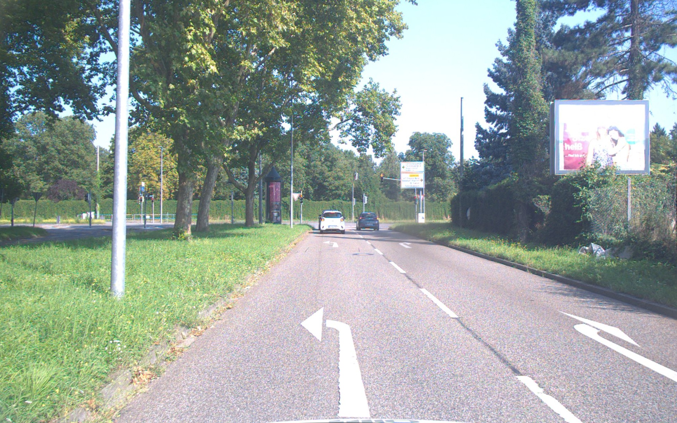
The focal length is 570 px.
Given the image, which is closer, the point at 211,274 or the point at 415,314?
the point at 415,314

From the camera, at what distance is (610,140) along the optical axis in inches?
881

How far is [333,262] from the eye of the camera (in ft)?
54.2

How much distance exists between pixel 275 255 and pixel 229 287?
7.61m

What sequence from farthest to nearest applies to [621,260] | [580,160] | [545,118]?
[545,118] > [580,160] > [621,260]

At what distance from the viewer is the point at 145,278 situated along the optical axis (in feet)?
28.1

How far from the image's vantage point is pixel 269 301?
9276 millimetres

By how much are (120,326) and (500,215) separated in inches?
1049

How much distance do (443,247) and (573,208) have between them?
6726mm

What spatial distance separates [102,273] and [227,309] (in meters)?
2.09

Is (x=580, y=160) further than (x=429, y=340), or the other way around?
(x=580, y=160)

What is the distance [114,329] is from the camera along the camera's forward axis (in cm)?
520

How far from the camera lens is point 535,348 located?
6321 millimetres

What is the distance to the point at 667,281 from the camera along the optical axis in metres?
11.1

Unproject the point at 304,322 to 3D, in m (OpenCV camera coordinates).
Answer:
(-0.53, 1.45, 7.57)

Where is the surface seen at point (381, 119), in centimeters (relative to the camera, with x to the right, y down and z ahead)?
(284, -640, 4309)

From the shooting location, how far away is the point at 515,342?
6496 millimetres

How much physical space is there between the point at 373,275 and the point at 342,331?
20.8 ft

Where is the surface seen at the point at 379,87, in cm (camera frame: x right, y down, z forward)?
(279, -895, 4445)

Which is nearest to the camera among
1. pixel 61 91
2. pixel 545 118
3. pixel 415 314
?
pixel 415 314

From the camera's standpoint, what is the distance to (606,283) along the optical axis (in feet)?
37.2

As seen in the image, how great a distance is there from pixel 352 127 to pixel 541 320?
126 ft

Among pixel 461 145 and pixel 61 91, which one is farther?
pixel 461 145
